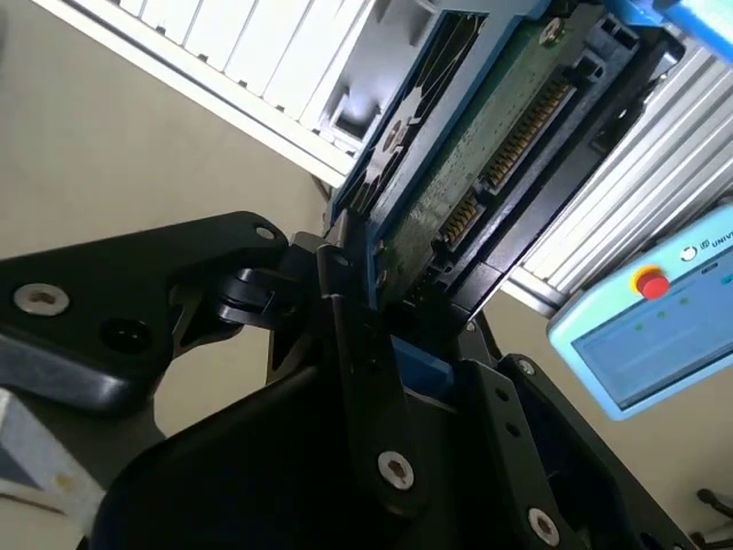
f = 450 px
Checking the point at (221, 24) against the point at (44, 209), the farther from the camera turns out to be the point at (44, 209).
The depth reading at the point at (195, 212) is 1331 millimetres.
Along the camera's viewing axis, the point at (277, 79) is 423 millimetres out.
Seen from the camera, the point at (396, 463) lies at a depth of 67 millimetres.
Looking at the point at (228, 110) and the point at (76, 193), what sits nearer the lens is the point at (228, 110).
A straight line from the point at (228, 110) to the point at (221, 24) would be 73 millimetres long.
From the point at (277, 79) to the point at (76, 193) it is 1161 millimetres.
